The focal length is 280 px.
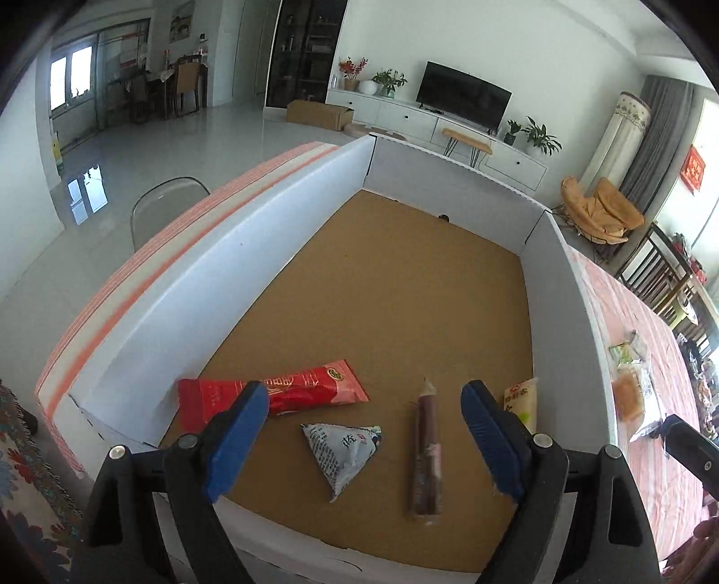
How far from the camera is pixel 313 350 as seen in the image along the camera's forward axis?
21.0cm

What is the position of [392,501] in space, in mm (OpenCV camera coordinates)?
(19, 127, 150)

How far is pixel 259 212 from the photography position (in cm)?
18.3

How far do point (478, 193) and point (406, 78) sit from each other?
276.5 cm

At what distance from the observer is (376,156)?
357mm

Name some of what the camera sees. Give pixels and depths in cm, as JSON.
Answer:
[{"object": "white-walled box", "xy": [252, 251], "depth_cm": 19.4}, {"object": "red packet", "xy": [310, 391], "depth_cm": 17.1}, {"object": "long brown sausage stick", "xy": [425, 453], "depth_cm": 16.6}, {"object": "triangular white pouch", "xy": [344, 451], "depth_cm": 15.2}, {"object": "pale yellow packet", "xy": [524, 402], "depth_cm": 20.1}]

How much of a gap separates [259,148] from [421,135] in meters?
1.53

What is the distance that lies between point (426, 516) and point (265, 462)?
114mm

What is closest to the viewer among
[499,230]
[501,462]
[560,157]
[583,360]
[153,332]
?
[501,462]

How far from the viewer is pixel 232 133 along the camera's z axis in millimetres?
2004

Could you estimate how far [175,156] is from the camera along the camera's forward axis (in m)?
1.61

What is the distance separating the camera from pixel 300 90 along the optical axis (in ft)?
7.50

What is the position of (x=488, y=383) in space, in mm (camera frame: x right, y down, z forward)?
(111, 67, 223)

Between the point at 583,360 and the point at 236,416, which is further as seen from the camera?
the point at 583,360

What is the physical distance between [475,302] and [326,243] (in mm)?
175

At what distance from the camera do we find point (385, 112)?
225.3 centimetres

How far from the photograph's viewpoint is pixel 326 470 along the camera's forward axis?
14.9 centimetres

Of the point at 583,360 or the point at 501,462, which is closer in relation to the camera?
the point at 501,462
